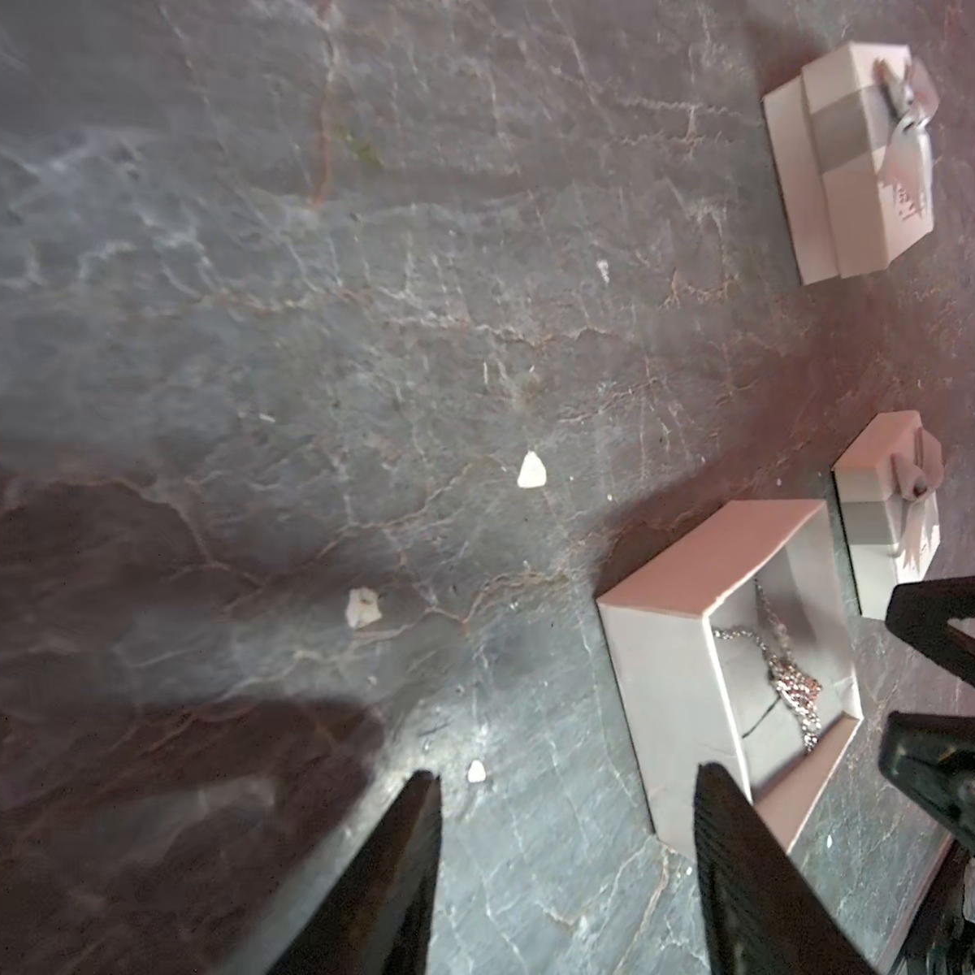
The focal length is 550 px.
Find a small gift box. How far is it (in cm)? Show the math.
Position in the image: (847, 116)
Edge pixels: (778, 174), (930, 142)
Size in pixels = √((930 - 778)² + (174 - 142)²) = 155 px
True size ≈ 6.3 cm
Distance = focal length × true size / size in pixels = 550 × 6.3 / 155 = 22.4 cm
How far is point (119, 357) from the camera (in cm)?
8.0
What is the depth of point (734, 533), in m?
0.162
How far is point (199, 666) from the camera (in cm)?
8.6
